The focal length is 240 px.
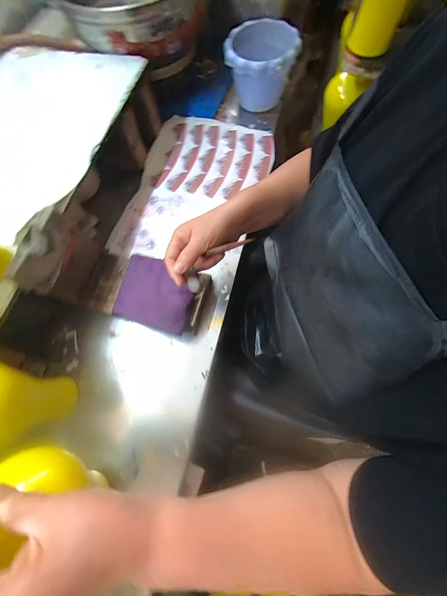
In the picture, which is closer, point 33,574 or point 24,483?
point 33,574

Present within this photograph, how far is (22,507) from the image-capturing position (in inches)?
6.92

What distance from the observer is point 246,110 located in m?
0.611

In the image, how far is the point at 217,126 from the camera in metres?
0.600

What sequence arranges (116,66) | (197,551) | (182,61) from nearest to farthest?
(197,551) → (116,66) → (182,61)

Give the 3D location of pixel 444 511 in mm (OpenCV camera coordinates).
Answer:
(195, 188, 208)

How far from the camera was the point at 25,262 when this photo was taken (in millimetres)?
333

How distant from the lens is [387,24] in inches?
15.08

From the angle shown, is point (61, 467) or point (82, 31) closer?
point (61, 467)

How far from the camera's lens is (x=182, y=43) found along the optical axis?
0.557m

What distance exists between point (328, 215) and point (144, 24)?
0.585 meters

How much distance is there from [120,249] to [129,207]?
11.1 centimetres

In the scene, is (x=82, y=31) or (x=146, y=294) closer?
(x=146, y=294)

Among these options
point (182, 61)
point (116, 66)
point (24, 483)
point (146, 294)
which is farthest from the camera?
point (182, 61)

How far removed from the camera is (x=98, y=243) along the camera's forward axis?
49.2 cm

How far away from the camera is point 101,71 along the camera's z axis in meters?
0.565

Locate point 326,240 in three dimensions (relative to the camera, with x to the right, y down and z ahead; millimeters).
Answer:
(112, -63, 256)

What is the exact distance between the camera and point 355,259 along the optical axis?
0.229 metres

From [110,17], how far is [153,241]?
0.427 metres

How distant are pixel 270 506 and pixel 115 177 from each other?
25.65 inches

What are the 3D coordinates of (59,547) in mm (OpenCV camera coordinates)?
(-110, 167, 158)

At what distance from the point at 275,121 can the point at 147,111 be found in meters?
0.315

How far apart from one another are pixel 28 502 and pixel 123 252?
15.73 inches
